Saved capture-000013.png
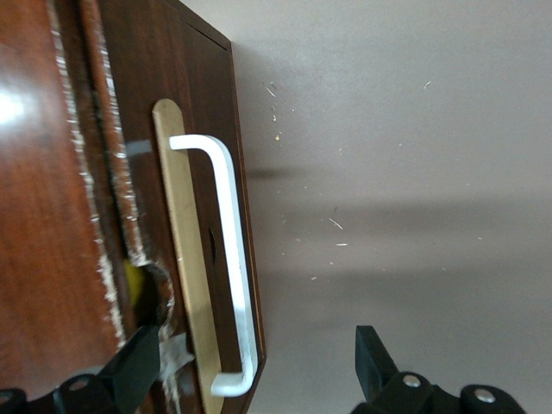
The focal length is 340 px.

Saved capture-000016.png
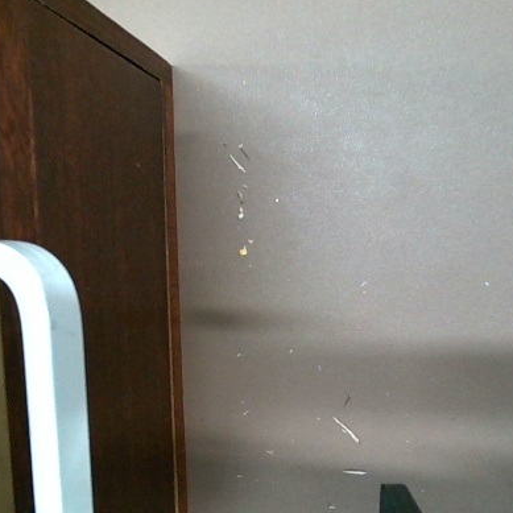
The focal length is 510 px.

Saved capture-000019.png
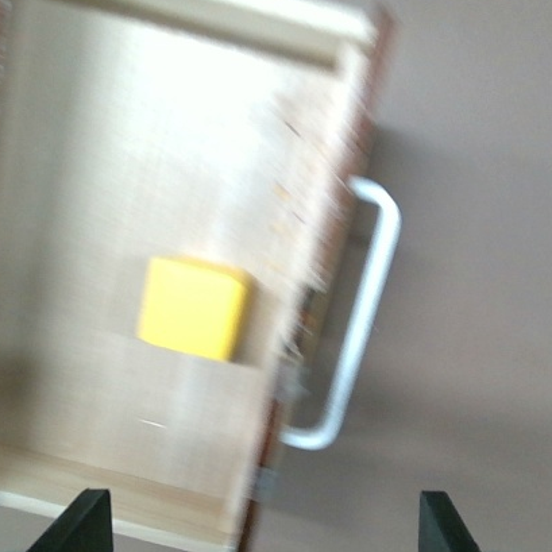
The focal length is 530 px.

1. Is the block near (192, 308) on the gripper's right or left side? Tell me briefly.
Looks like left.
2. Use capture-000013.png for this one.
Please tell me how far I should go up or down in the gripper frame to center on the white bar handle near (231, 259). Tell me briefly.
Around 3.2 cm up, I think.
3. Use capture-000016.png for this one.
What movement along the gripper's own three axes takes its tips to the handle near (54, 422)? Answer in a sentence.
That's 3.7 cm to the left, 4.0 cm up and 4.5 cm back.
